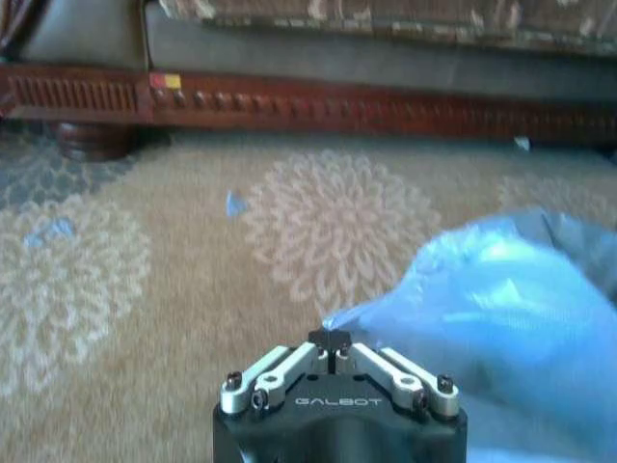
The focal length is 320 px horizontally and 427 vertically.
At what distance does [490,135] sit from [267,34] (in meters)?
0.618

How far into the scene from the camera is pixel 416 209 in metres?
0.736

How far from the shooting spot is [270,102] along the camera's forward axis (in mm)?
685

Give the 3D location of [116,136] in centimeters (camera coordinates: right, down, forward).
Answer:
(-43.5, -16.2, 68.8)

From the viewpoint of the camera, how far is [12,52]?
55.1 cm

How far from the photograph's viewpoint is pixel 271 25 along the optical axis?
0.563m

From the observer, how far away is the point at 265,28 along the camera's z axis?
61.8 cm

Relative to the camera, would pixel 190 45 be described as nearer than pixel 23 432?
No

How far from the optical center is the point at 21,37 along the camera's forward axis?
0.544 metres

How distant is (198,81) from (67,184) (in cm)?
30.5

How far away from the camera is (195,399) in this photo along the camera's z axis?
0.403 meters

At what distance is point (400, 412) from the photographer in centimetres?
12.1

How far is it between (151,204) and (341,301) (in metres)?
0.403

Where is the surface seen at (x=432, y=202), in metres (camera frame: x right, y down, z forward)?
(0.289, -0.060, 0.764)

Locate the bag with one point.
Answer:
(501, 289)

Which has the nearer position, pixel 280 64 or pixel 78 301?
pixel 78 301

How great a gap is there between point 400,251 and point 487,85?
16.99 inches

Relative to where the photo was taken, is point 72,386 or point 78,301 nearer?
point 72,386
